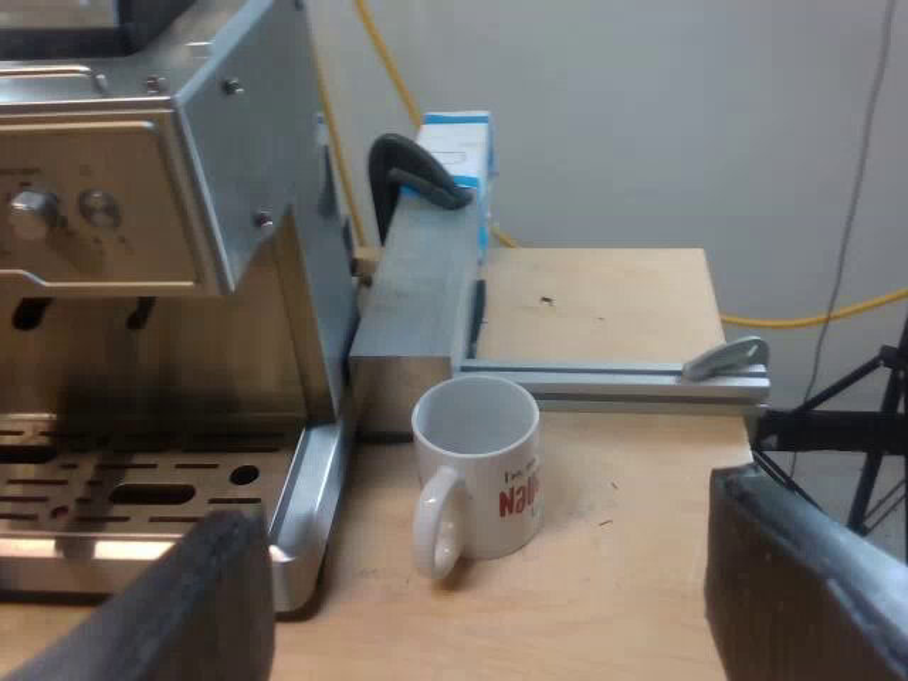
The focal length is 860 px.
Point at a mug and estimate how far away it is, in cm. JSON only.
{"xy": [474, 422], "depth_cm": 59.5}
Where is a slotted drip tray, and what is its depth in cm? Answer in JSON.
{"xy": [115, 475], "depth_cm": 57.8}
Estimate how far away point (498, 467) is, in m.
0.527
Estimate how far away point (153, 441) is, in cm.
60.5
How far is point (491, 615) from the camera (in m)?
0.540
